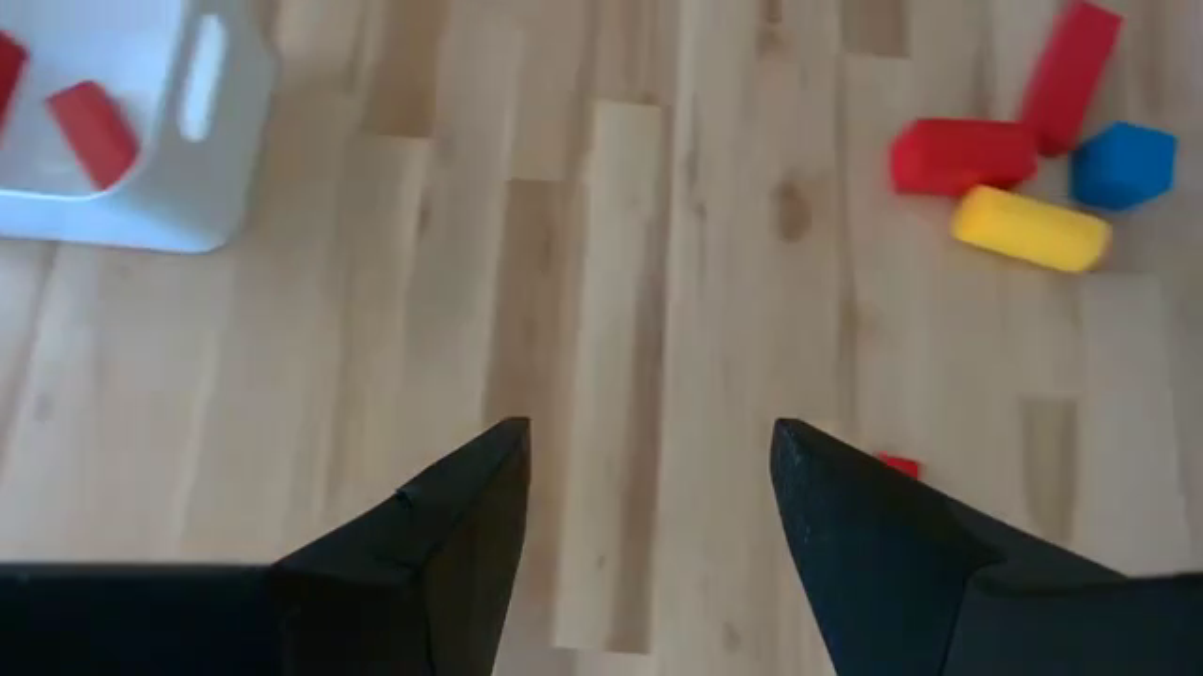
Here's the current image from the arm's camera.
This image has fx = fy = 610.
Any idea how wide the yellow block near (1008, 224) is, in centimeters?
About 2.8cm.
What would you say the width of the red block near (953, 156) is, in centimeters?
About 3.6cm.
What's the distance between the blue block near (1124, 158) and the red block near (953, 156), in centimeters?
About 8.8cm.
